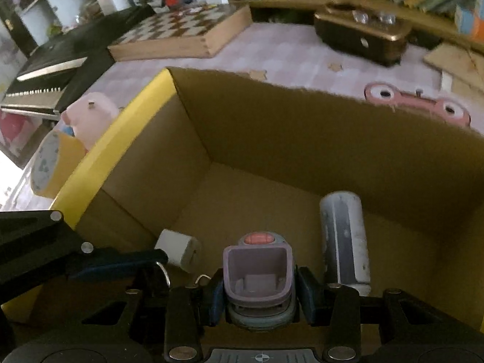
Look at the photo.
1. Let's figure out how wide the small white roll at (177, 254) is. Give it in cm.
approximately 2.6cm
2. Looking at this picture, how long is the small white roll at (177, 254), in cm?
approximately 3.8cm
3. So how far away from us is the white cylinder at (344, 238) in this picture, in cm?
approximately 17.7cm
